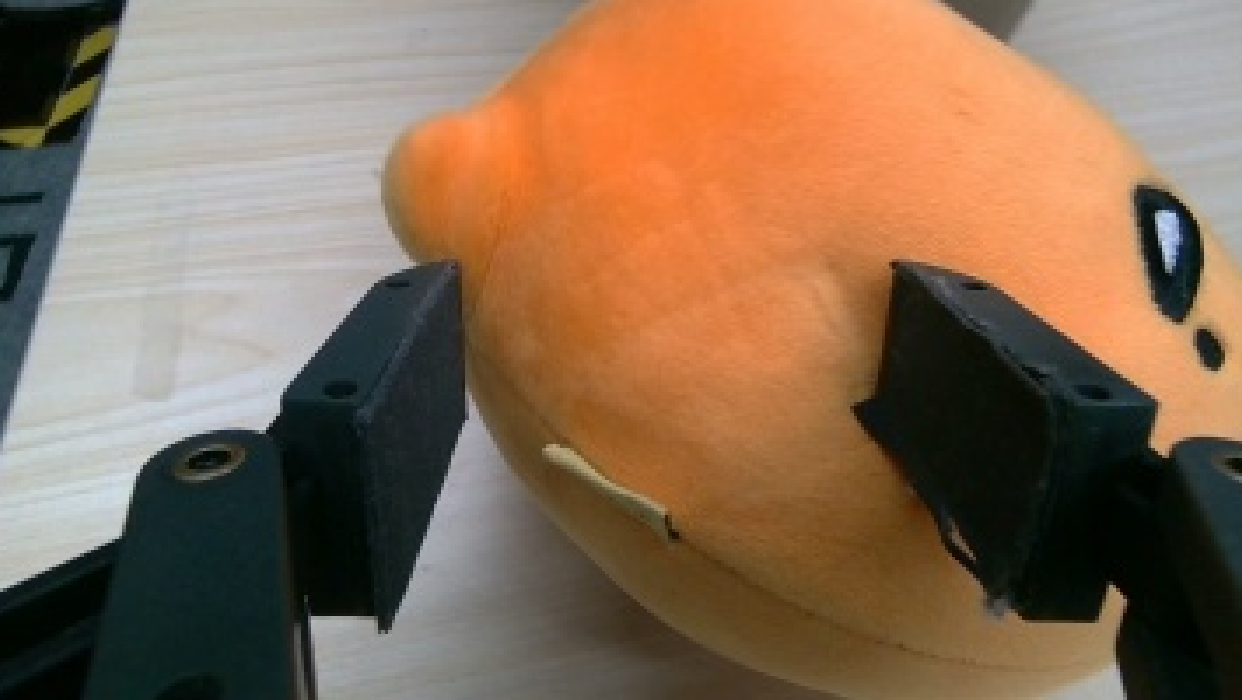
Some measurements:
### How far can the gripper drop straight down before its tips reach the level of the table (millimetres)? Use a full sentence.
The tool tip's height over the table is 79mm.

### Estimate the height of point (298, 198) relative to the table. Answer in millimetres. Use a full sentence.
Point (298, 198) is 0mm above the table.

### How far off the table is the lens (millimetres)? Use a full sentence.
The camera is 168mm above the table.

